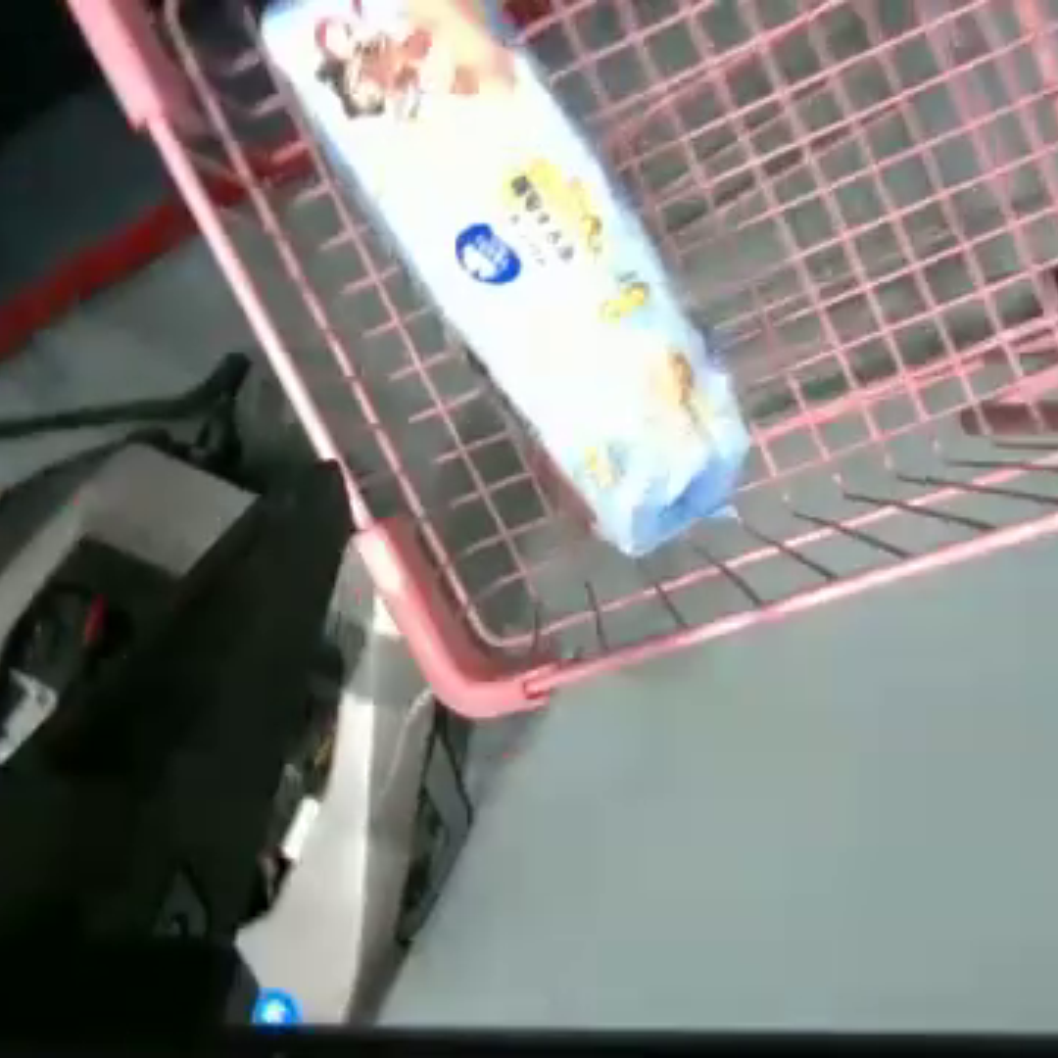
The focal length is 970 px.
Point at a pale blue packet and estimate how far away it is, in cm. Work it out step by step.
Position in the image: (462, 157)
Edge pixels: (435, 304), (609, 178)
Size in the image = √((609 - 435)² + (304 - 178)²) = 215 px
Actual size ≈ 7.8 cm
Distance = focal length · actual size / size in the image = 970 · 7.8 / 215 = 35.2 cm
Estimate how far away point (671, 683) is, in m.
0.943
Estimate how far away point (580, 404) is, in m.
0.348
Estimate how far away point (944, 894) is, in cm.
99.0
